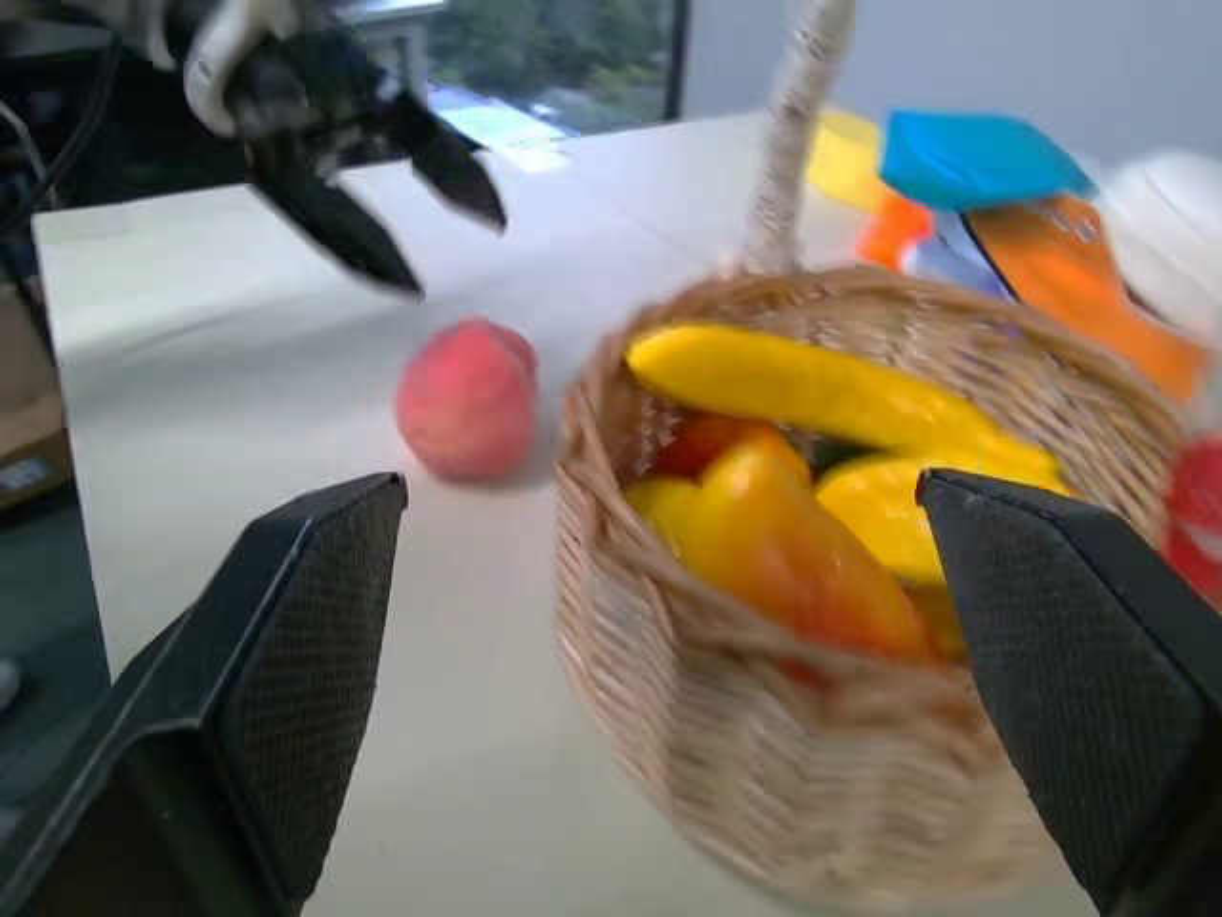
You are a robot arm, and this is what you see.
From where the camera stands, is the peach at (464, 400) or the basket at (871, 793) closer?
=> The basket
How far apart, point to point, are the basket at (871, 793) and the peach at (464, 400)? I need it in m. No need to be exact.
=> 0.21 m
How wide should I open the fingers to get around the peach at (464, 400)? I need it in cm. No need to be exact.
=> 6 cm
